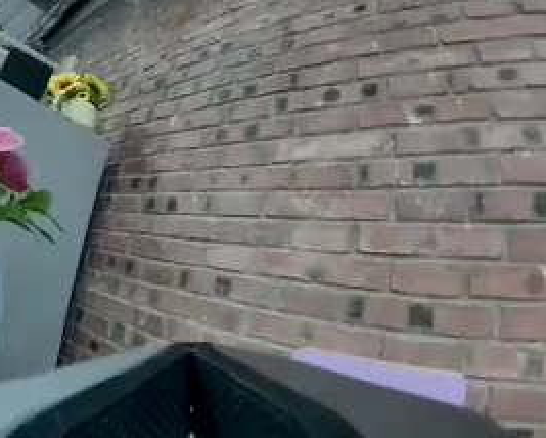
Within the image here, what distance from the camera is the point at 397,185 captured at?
1.822 ft

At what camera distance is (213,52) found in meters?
0.83

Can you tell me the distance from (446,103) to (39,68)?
0.92 m

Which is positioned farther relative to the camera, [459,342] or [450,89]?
[450,89]

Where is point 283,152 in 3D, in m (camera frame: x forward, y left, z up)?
(0.660, -0.024, 0.141)

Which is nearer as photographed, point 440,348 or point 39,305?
point 440,348

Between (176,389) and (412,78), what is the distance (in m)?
0.67

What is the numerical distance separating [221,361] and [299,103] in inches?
25.80

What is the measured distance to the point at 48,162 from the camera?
0.63m

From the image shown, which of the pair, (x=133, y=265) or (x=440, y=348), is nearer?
(x=440, y=348)

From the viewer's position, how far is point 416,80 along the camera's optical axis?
22.90 inches

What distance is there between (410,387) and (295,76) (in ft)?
2.10

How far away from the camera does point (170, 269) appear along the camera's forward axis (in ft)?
2.29

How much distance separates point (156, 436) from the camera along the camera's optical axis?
8.3 cm

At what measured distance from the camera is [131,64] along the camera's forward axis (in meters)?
1.02

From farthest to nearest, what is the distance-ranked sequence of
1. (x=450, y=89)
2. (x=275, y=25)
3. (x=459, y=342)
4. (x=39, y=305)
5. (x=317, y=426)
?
(x=275, y=25)
(x=39, y=305)
(x=450, y=89)
(x=459, y=342)
(x=317, y=426)

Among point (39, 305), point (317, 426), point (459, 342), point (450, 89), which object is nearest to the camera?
point (317, 426)

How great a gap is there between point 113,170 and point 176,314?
521mm

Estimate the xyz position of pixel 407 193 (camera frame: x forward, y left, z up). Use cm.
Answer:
(54.5, -23.7, 4.1)

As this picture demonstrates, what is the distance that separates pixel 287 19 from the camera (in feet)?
2.47

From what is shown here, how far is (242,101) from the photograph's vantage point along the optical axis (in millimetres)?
741

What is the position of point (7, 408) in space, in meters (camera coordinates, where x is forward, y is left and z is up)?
(0.048, 0.057, -0.046)
